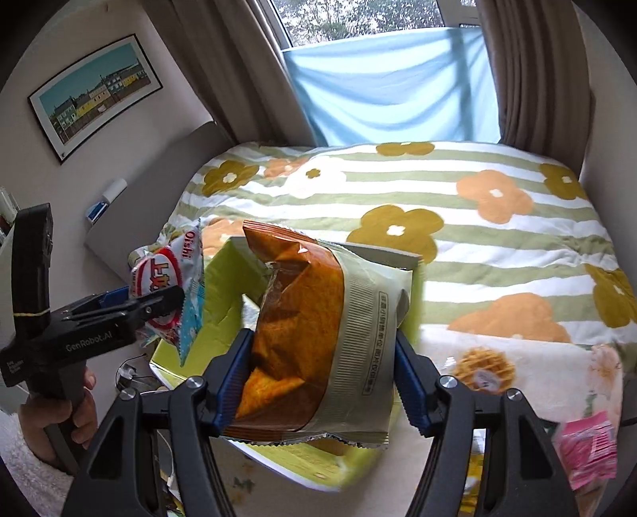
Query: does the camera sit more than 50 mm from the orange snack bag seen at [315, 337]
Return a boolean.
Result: true
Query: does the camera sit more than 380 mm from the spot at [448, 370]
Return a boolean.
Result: false
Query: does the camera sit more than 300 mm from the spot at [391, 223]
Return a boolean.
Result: true
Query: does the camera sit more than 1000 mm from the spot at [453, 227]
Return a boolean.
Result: false
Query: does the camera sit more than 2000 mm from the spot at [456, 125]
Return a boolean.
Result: false
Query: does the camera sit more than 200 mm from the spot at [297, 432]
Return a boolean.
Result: false
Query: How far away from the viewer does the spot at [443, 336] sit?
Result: 308 mm
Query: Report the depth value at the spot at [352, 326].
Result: 96 mm
